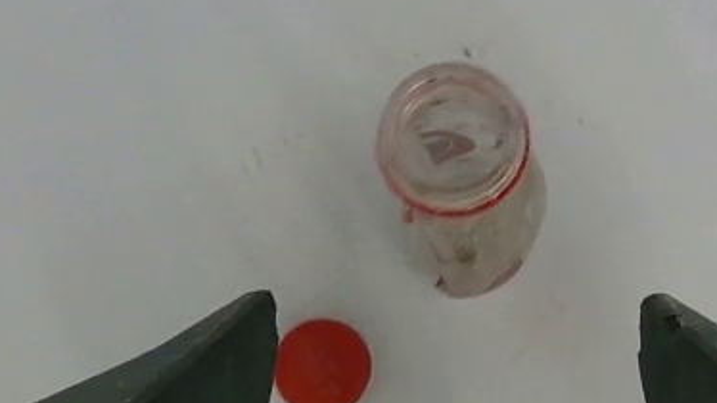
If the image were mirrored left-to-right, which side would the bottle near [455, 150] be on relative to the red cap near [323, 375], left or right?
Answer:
left
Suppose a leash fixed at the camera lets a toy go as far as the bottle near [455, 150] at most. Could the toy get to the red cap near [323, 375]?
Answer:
no
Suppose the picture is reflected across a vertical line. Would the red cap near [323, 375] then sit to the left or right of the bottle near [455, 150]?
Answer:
right
